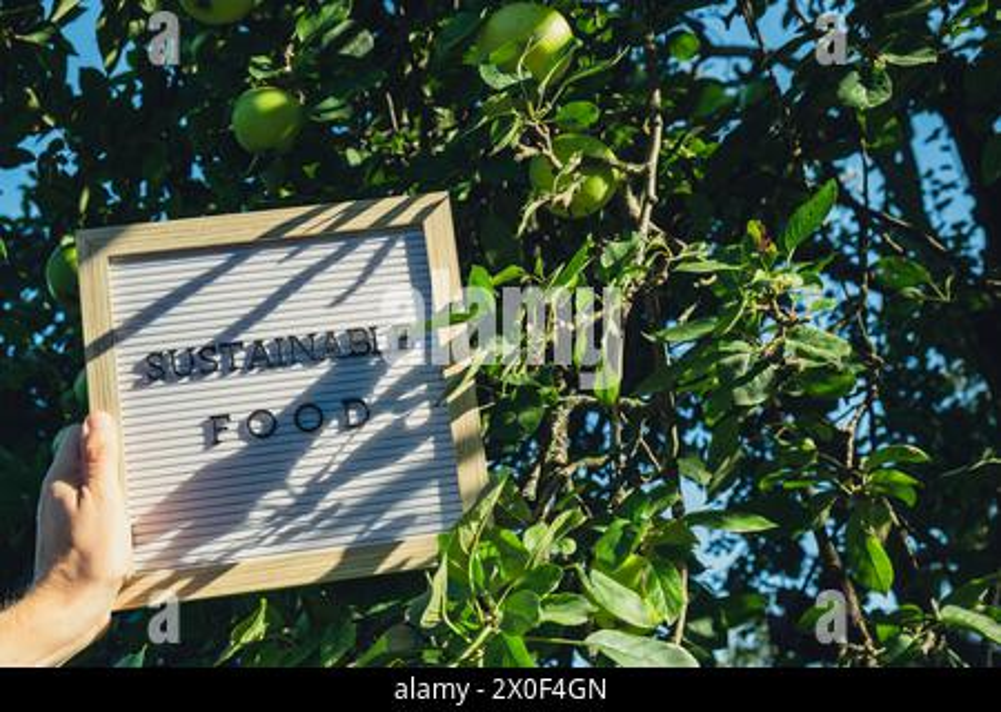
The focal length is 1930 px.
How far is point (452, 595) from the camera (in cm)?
116.0
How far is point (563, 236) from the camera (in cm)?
167.6
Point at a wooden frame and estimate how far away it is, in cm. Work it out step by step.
Position in the image: (243, 234)
Edge pixels: (256, 212), (310, 581)
Apparent size = √((310 - 256)² + (581 - 212)²) = 373 px
Physical size ≈ 25.0 cm
Depth = focal length × physical size / apparent size = 1930 × 25.0 / 373 = 129.4 cm
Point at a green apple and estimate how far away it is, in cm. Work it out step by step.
Position in the image: (581, 179)
Edge pixels: (530, 161), (617, 188)
Apparent size = √((617 - 530)² + (188 - 161)²) = 91 px
Physical size ≈ 6.8 cm
Depth = focal length × physical size / apparent size = 1930 × 6.8 / 91 = 144.2 cm
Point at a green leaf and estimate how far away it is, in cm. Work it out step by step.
Position in the image: (639, 650)
Edge pixels: (586, 639), (697, 661)
Apparent size = √((697 - 586)² + (661 - 639)²) = 113 px
Physical size ≈ 6.8 cm
Depth = focal length × physical size / apparent size = 1930 × 6.8 / 113 = 116.1 cm
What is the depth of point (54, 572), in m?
1.208
